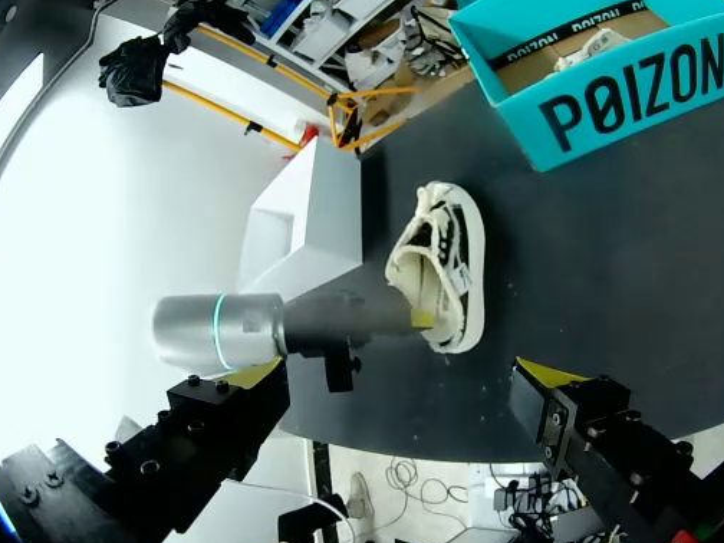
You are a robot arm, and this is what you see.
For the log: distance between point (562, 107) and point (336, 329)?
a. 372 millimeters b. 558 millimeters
a
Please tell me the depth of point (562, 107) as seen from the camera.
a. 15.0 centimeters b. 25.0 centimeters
b
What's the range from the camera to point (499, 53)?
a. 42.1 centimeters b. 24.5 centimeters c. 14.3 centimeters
a
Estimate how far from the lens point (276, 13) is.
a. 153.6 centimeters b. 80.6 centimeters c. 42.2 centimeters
a
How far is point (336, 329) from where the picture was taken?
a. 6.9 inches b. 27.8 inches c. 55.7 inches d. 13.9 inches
d
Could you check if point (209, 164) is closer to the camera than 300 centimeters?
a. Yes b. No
a
